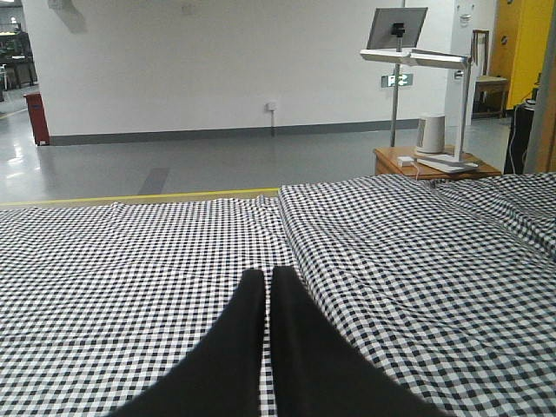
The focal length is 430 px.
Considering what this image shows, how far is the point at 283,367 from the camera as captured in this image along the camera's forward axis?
85 mm

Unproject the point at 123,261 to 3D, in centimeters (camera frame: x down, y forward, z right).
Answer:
(18.9, 114.2, -38.2)

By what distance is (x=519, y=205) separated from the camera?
1259 mm

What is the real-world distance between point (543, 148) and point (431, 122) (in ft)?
1.497

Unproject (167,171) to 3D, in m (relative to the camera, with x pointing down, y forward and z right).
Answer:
(-0.158, 3.598, -0.846)

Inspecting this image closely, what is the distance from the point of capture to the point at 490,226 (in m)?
1.054

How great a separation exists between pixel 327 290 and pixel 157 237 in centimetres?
60.1

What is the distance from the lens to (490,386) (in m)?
0.590

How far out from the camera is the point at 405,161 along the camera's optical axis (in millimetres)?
1859

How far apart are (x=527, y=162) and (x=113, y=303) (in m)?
1.615

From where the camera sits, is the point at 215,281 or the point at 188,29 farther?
the point at 188,29

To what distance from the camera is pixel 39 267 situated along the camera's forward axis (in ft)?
3.728

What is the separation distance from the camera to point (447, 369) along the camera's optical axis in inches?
24.56

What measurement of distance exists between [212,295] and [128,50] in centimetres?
385.1

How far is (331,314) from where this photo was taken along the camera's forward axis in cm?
80.5

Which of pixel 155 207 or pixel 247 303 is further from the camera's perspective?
pixel 155 207

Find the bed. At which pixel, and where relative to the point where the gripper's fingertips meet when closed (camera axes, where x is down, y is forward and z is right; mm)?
(131, 252), offset (141, 1070, -377)

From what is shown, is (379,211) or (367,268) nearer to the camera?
(367,268)
